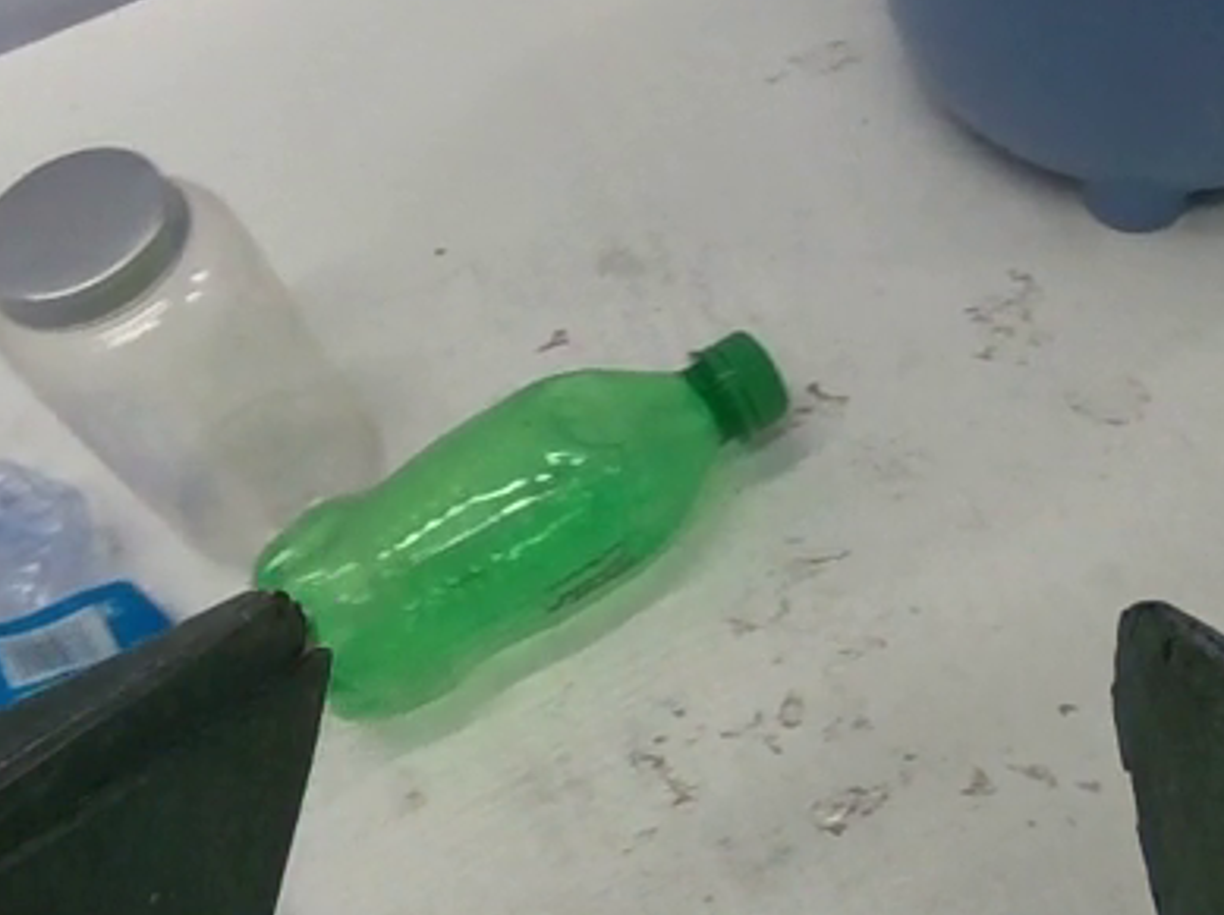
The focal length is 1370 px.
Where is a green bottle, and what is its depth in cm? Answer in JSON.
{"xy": [511, 520], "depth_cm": 37.2}
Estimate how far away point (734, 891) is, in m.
0.361
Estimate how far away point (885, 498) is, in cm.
41.9
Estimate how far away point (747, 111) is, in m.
0.514
